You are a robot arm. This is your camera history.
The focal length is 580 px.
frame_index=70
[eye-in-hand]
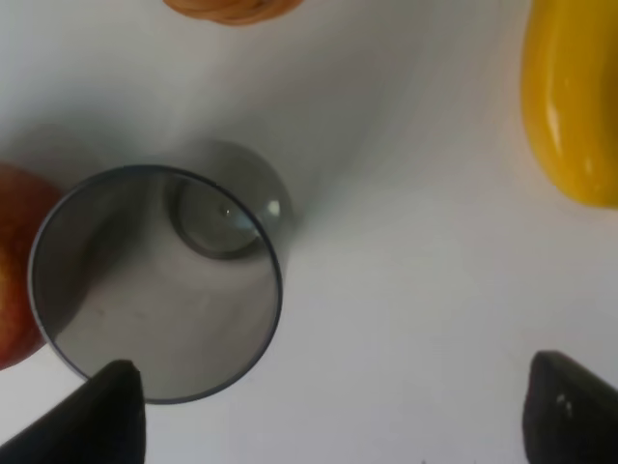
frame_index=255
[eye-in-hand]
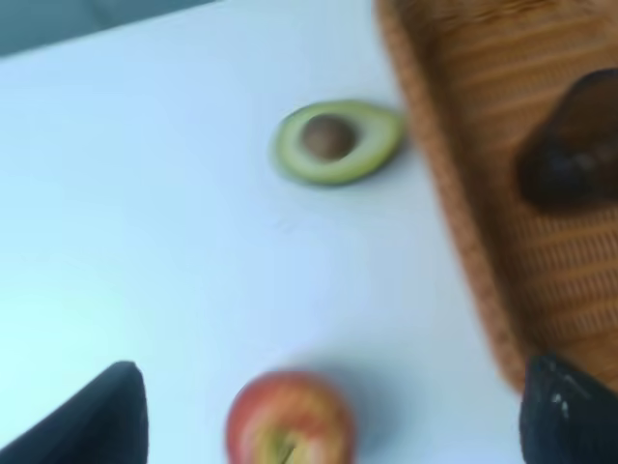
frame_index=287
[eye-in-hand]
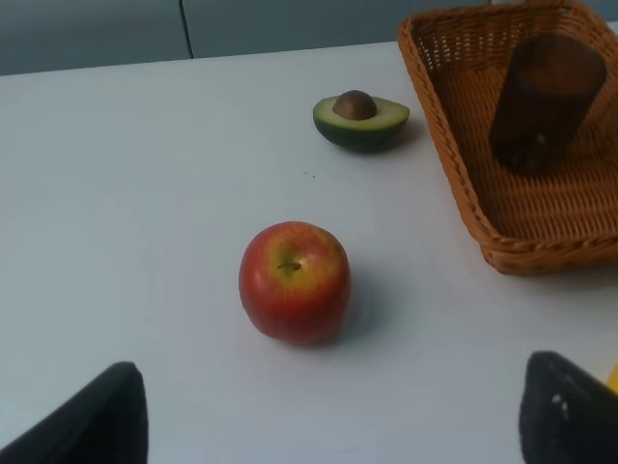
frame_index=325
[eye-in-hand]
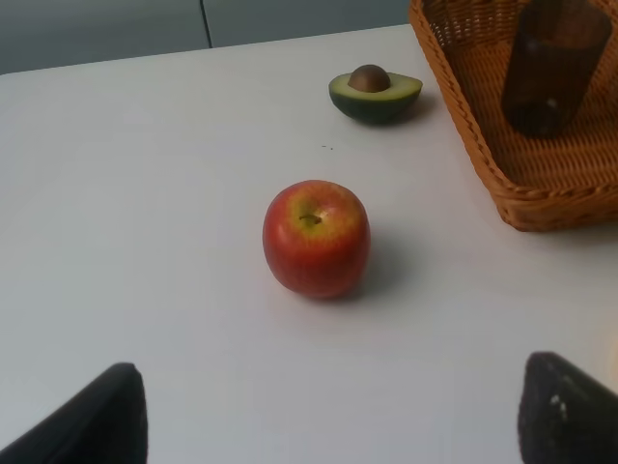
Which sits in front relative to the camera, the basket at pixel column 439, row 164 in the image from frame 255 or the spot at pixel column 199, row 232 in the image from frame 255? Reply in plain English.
Looks like the basket at pixel column 439, row 164 in the image from frame 255.
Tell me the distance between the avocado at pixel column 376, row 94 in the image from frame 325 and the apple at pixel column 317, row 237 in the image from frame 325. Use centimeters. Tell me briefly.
My estimate is 19.5 centimetres.
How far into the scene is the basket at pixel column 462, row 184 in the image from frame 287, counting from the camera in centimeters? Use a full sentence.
The basket at pixel column 462, row 184 in the image from frame 287 sits about 42.7 centimetres away.
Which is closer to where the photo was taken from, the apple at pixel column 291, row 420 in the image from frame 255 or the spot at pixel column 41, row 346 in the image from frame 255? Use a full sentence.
I'd say the apple at pixel column 291, row 420 in the image from frame 255.
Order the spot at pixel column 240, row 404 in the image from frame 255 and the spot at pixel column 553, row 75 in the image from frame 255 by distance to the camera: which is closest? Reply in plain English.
The spot at pixel column 240, row 404 in the image from frame 255.
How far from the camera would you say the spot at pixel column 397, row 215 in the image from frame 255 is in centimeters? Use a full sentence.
The camera is 40.8 centimetres from the spot at pixel column 397, row 215 in the image from frame 255.
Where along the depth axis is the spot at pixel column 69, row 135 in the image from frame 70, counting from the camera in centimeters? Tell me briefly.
24.8 centimetres, roughly.
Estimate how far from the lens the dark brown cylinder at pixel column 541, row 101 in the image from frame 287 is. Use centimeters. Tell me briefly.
Roughly 43.2 centimetres.
